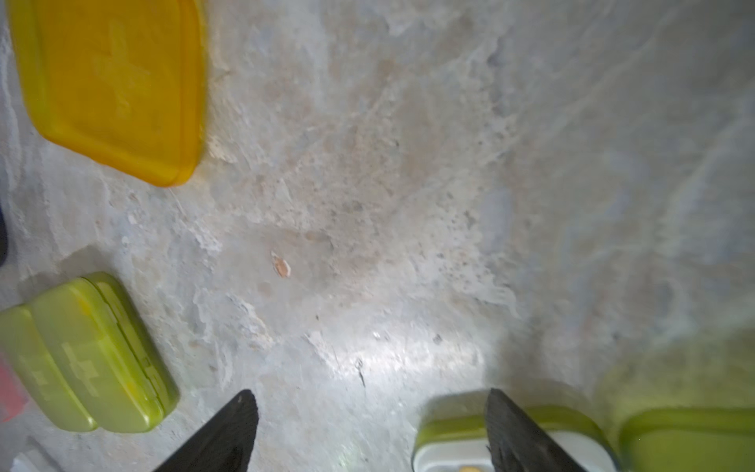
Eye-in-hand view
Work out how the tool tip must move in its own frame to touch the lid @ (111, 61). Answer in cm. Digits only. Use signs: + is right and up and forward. [-11.3, 10.5, 7.6]
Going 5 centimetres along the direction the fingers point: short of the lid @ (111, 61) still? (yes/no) yes
